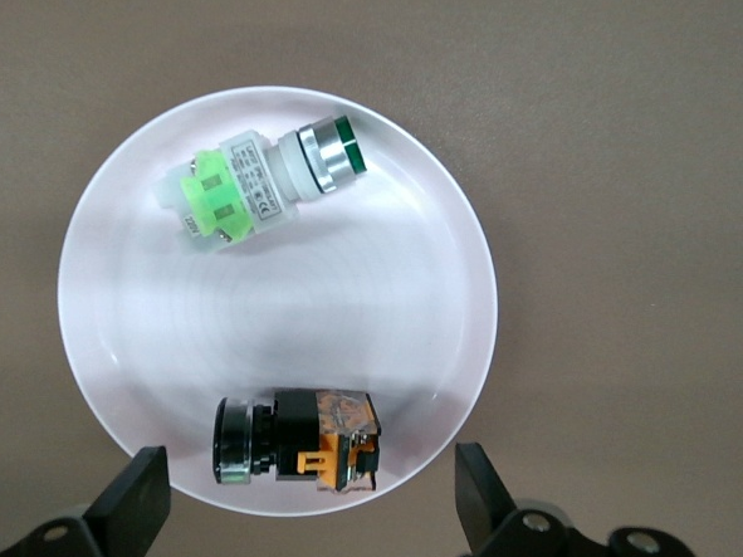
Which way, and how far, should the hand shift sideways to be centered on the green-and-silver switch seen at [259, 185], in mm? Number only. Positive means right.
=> -20
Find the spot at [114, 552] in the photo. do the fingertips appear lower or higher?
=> higher
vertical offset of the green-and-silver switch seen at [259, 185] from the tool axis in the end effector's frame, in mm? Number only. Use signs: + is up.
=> 91
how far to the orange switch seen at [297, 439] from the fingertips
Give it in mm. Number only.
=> 33
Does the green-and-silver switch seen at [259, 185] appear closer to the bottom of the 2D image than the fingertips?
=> no
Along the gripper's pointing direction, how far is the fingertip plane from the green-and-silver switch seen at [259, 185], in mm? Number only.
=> 28
